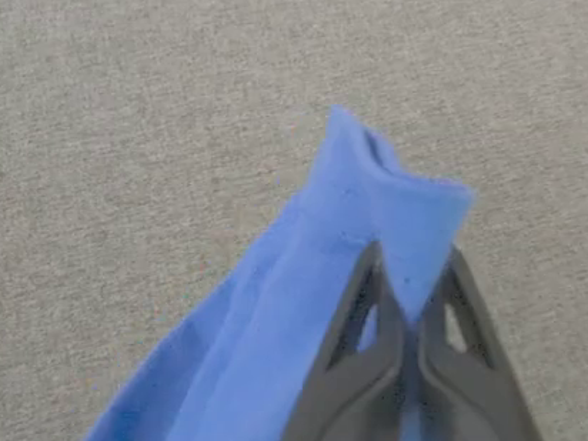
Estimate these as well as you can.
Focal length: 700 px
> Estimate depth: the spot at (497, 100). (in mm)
236 millimetres.
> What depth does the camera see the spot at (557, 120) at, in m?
0.231 metres.
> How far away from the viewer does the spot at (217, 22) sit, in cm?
25.6 centimetres.
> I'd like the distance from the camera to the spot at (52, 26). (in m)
0.261 metres.
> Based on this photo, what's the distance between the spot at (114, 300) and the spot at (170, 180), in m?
0.041 metres.
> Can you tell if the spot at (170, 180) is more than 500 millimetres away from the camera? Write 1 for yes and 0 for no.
0
